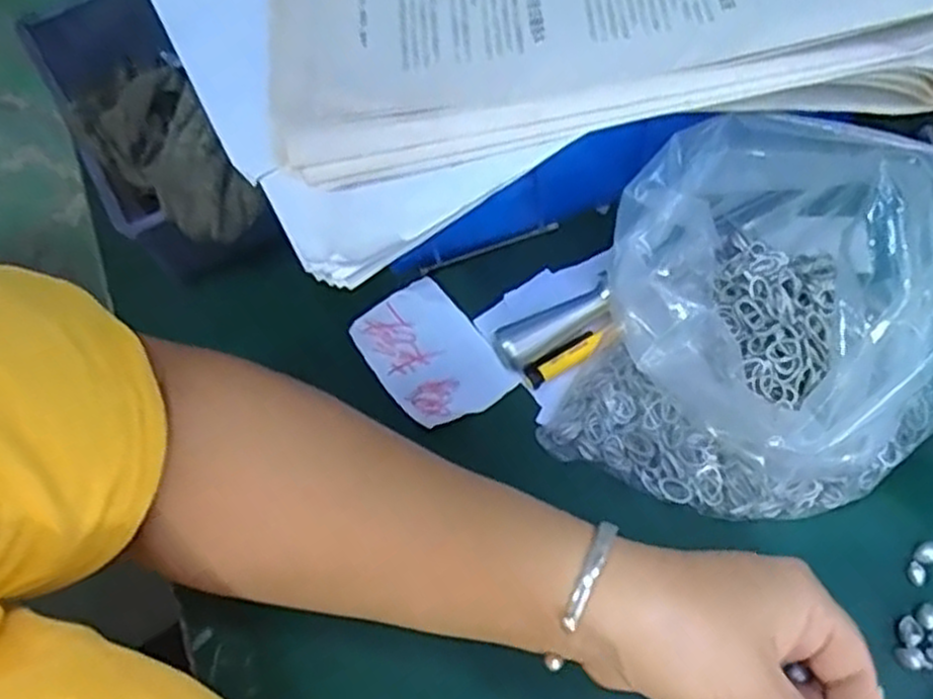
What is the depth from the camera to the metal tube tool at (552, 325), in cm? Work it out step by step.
Edges: (495, 352), (610, 296)
True size across the view ≈ 6.1 cm
Apparent size = √((610 − 495)² + (352 − 296)²) = 128 px
Focal length ≈ 770 px
Depth = focal length × true size ÷ apparent size = 770 × 6.1 ÷ 128 = 36.7 cm
